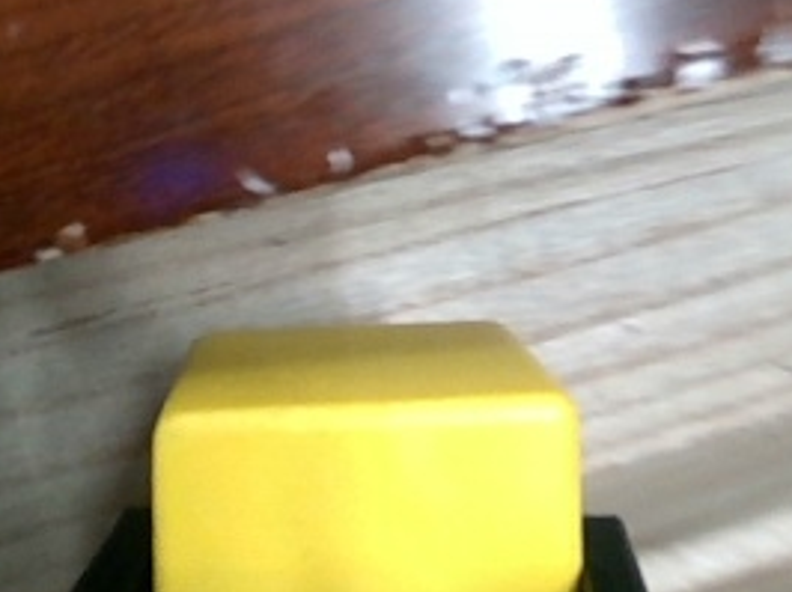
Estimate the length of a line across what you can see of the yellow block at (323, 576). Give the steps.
Physical span ≈ 4.8 cm
Edges: (159, 581), (578, 569)
Span in the image = sqrt((578 - 159)^2 + (581 - 569)^2) = 419 px
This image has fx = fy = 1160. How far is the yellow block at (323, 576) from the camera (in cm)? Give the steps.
Depth = focal length * physical span / span in the image = 1160 * 4.8 / 419 = 13.3 cm
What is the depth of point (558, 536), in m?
0.136
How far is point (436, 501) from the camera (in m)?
0.133
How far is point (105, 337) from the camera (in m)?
0.211
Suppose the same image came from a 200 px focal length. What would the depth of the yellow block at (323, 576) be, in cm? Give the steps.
Depth = focal length * physical span / span in the image = 200 * 4.8 / 419 = 2.3 cm
